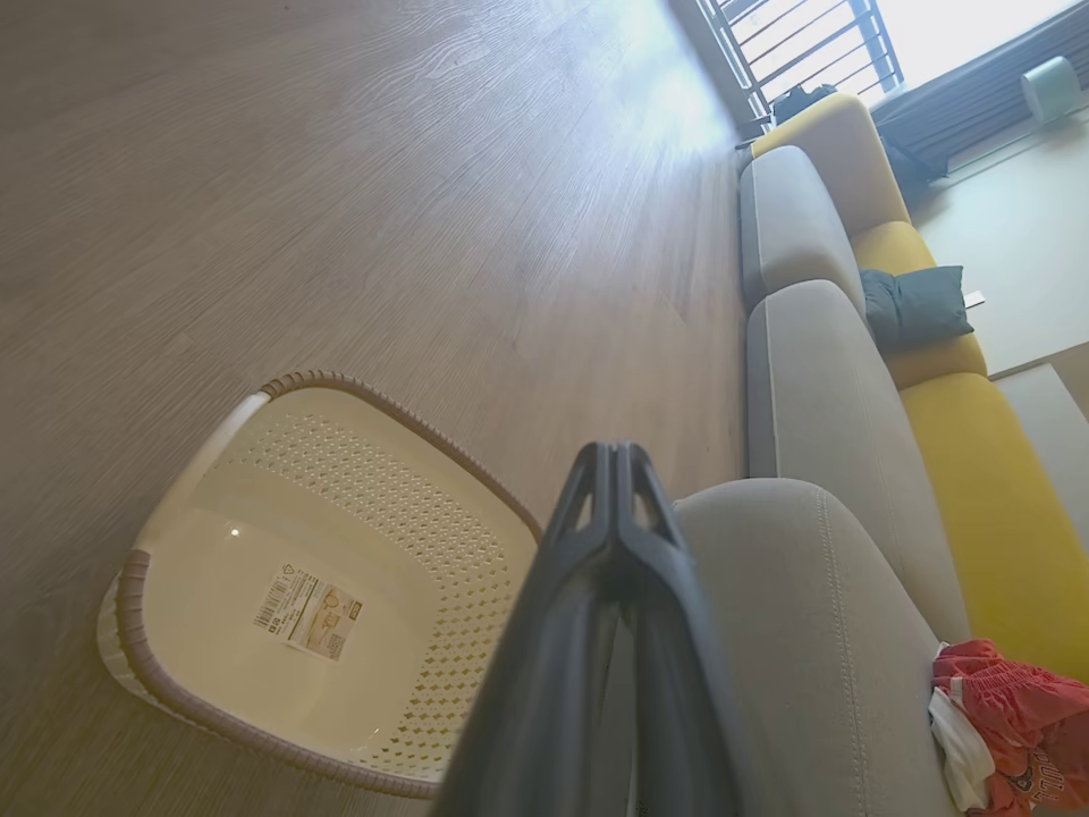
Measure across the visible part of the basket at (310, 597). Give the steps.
Real size ≈ 23.0 cm
Edge pixels: (248, 746), (392, 402)
Size in pixels = √((392 - 248)² + (746 - 402)²) = 373 px
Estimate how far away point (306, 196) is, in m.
0.625
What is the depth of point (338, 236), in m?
0.640
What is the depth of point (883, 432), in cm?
126.1
